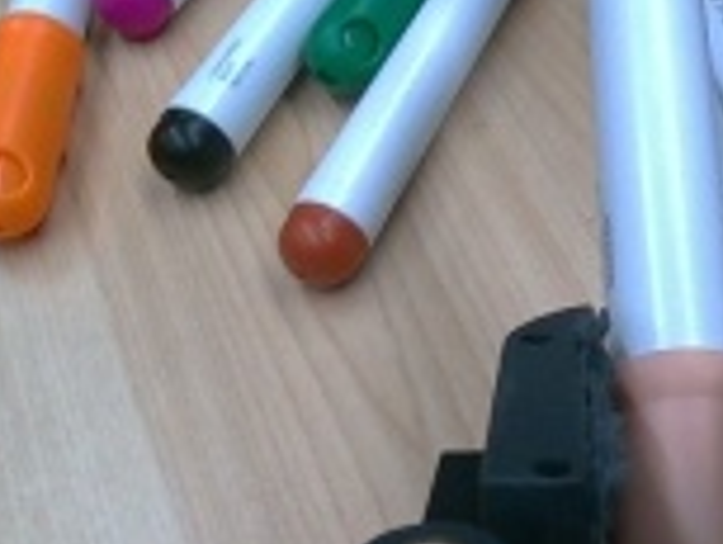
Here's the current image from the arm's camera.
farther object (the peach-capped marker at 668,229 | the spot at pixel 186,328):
the spot at pixel 186,328
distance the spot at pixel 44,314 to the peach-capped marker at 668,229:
5 inches
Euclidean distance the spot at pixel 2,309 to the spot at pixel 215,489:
2 inches
